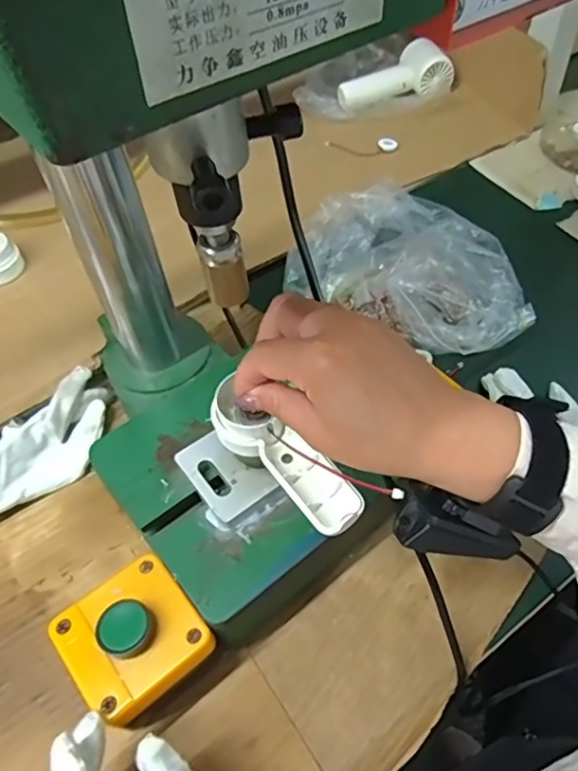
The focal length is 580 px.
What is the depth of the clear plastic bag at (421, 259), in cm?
53.5
